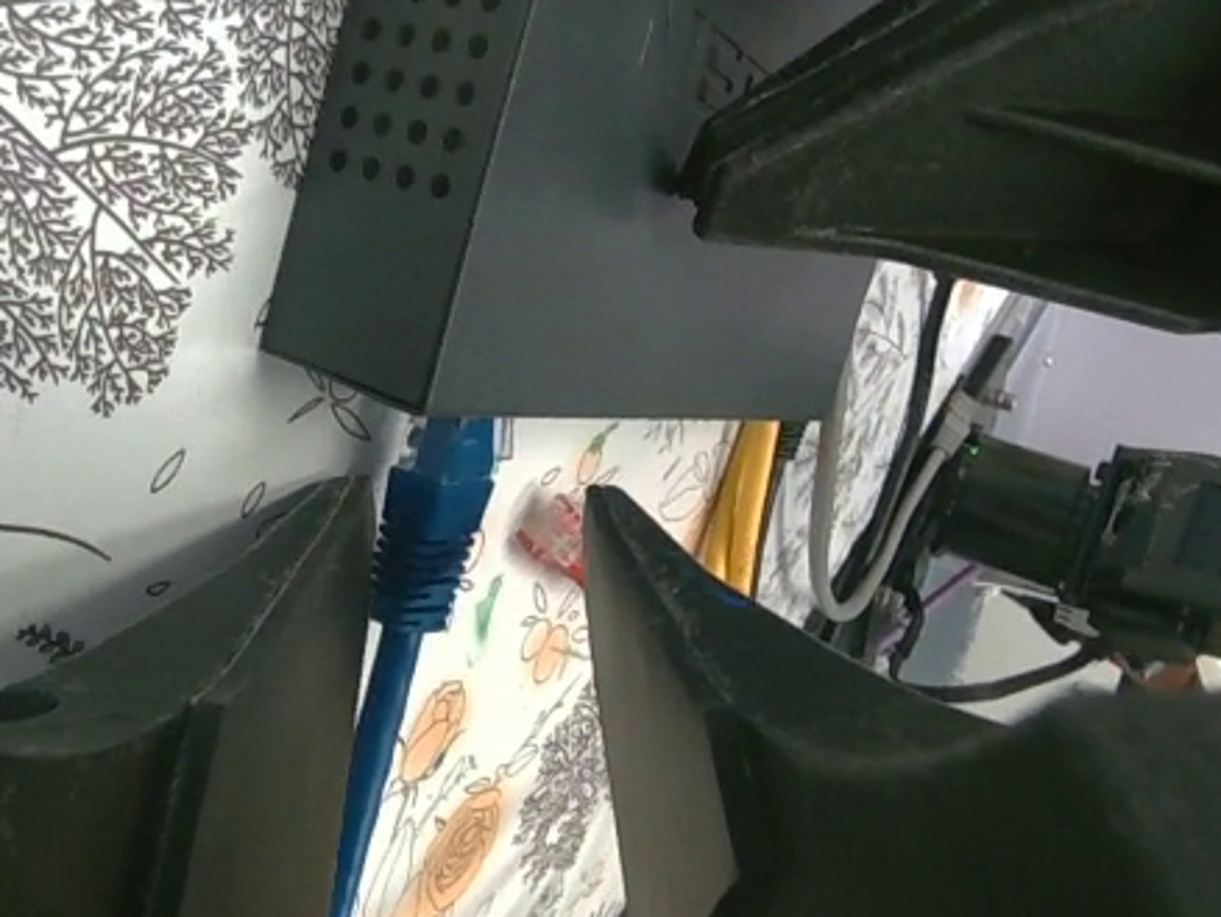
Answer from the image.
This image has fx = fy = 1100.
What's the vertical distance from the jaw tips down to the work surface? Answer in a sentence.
I'd estimate 1.5 centimeters.
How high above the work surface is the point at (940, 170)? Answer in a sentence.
It's 5.5 centimeters up.
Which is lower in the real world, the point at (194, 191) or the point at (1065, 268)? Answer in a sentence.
It's the point at (194, 191).
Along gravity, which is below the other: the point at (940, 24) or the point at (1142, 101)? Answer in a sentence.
It's the point at (940, 24).
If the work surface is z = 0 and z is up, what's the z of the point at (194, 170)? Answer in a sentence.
Its height is 0.0 centimeters.
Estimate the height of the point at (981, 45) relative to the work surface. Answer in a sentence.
It's 5.8 centimeters up.
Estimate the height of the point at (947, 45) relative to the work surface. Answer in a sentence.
Its height is 5.4 centimeters.
